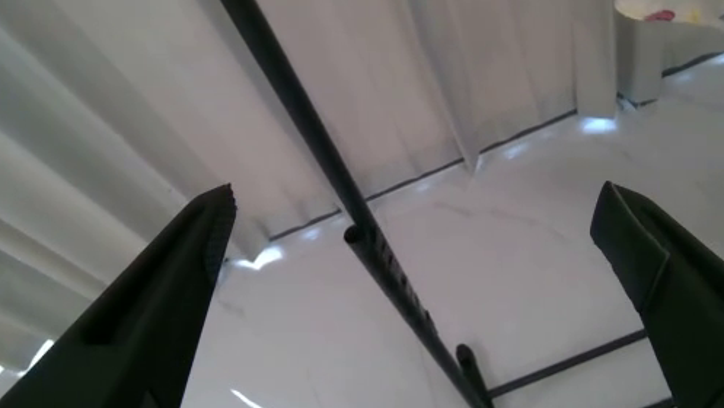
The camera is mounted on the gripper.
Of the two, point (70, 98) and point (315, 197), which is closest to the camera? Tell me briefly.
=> Looks like point (70, 98).
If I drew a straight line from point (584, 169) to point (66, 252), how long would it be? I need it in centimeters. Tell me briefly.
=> About 144 centimetres apart.
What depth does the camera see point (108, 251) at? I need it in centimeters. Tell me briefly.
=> Its depth is about 136 centimetres.
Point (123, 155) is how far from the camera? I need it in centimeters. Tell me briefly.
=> Looks like 121 centimetres.
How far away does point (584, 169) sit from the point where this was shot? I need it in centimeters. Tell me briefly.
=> About 129 centimetres.
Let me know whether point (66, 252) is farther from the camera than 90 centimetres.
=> Yes
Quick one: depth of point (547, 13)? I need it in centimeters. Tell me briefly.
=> About 119 centimetres.
